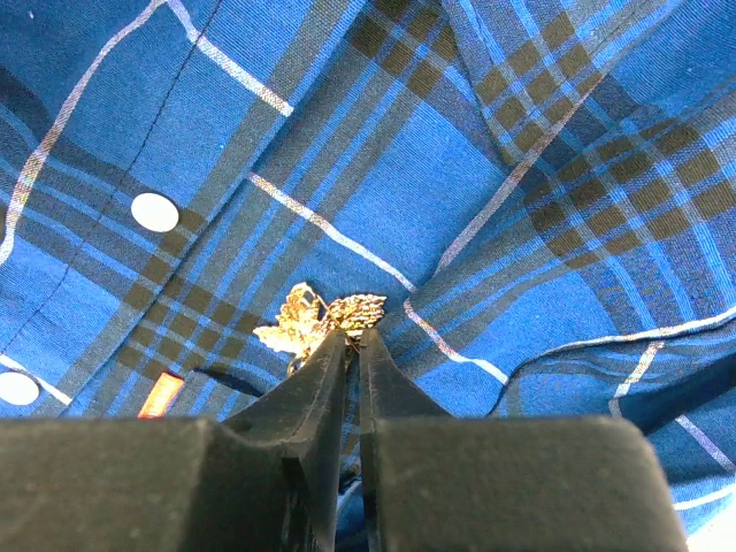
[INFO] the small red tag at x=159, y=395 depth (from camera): 15.4 centimetres.
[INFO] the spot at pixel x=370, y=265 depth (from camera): 14.1 centimetres.
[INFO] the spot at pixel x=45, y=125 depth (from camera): 11.7 centimetres.
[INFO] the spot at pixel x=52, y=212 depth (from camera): 12.8 centimetres.
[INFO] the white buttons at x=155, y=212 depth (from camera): 13.0 centimetres.
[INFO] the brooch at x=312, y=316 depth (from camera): 15.0 centimetres.
